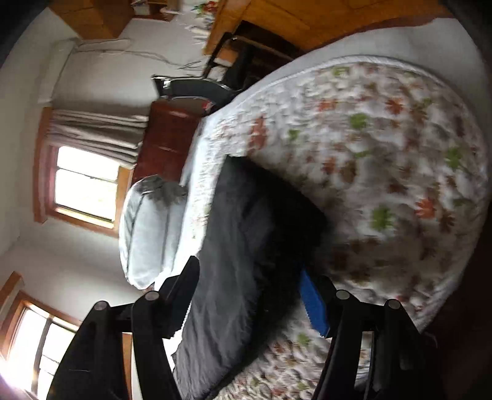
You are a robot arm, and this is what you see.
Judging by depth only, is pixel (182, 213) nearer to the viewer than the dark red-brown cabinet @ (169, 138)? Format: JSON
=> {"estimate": true}
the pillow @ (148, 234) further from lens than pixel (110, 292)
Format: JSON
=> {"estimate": false}
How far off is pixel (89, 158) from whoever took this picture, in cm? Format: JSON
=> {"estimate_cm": 172.9}
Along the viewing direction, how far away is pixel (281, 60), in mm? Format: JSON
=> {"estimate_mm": 1096}
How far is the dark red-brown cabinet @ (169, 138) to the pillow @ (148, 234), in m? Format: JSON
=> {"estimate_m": 1.176}
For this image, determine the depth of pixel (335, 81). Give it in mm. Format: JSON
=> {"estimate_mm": 110}
